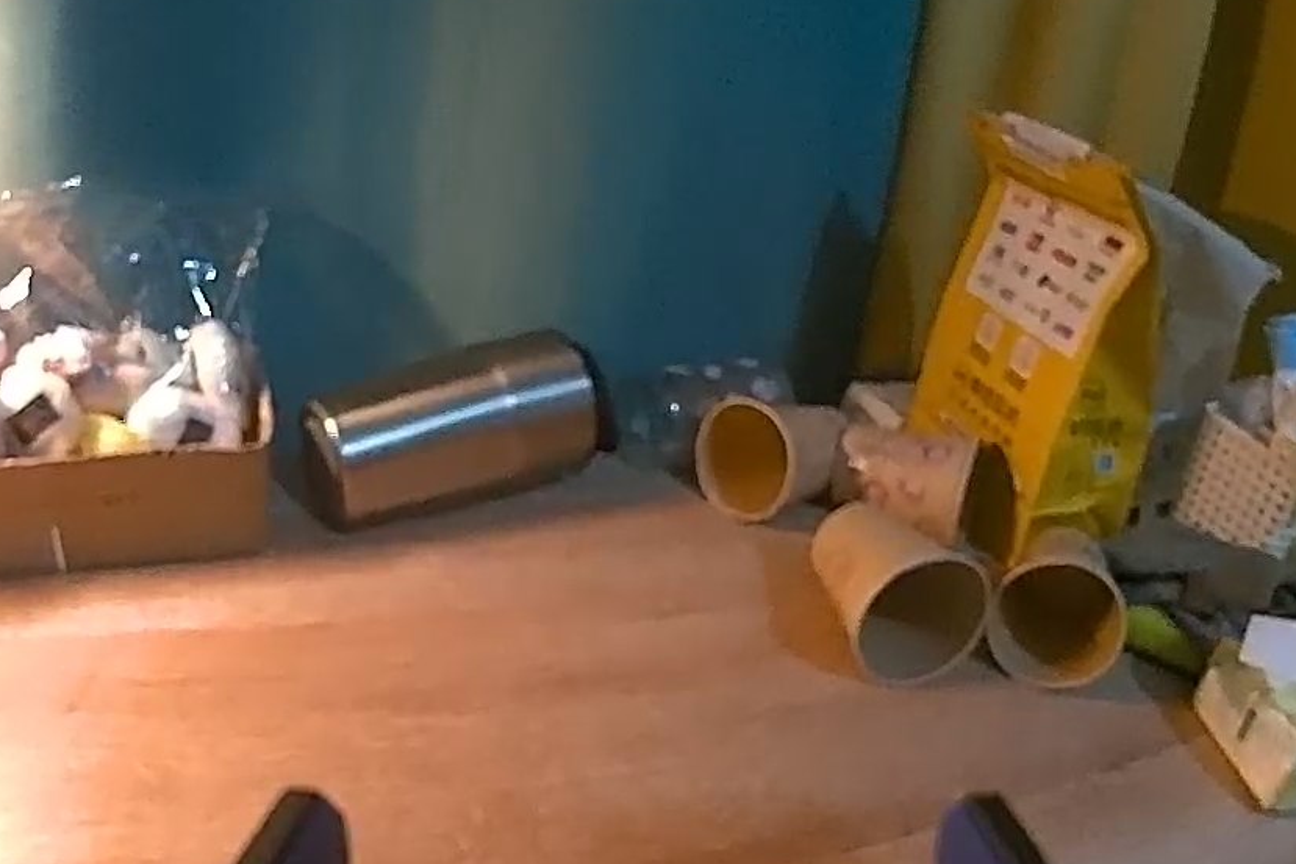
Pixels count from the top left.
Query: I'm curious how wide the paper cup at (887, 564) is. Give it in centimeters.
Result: 9.4 cm
